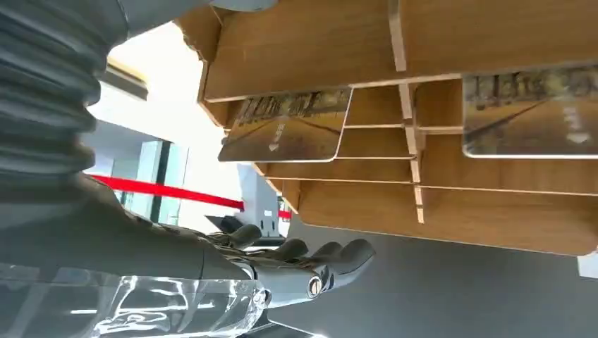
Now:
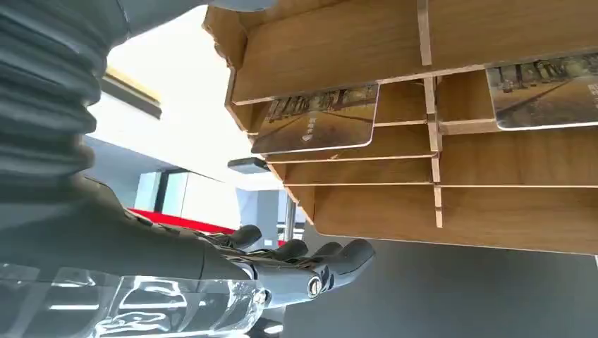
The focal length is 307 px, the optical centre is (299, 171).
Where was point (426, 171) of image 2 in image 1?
[406, 171]
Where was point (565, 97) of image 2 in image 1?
[538, 121]
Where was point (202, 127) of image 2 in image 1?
[191, 106]
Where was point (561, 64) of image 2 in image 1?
[541, 78]
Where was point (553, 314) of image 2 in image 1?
[529, 307]
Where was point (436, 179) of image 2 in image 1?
[416, 180]
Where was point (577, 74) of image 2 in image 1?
[555, 92]
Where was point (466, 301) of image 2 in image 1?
[446, 291]
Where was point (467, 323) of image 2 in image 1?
[446, 312]
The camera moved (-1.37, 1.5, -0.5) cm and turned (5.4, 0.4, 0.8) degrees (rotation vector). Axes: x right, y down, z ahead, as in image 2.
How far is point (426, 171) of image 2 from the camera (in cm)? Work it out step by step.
Same point in image 1: (406, 171)
Lens distortion: small
With the camera's turn undone = (406, 171) rotated by (-5.4, -0.4, -0.8) degrees = (404, 198)
Disparity in y = 198 - 171 = 27 px
Pixels from centre = 198 - 171 = 27 px
Depth = (focal length * move down - pixels from centre * move ahead) / disparity = (307 * 1.5 - 27 * (-0.5)) / 27 = (460.5 - (-13.5)) / 27 = 474 / 27 = 17.6 cm
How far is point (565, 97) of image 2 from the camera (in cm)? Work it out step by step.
Same point in image 1: (538, 121)
Lens distortion: small
With the camera's turn undone = (538, 121) rotated by (-5.4, -0.4, -0.8) degrees = (531, 147)
Disparity in y = 147 - 97 = 50 px
Pixels from centre = 147 - 171 = -24 px
Depth = (focal length * move down - pixels from centre * move ahead) / disparity = (307 * 1.5 - (-24) * (-0.5)) / 50 = (460.5 - 12) / 50 = 448.5 / 50 = 9.0 cm
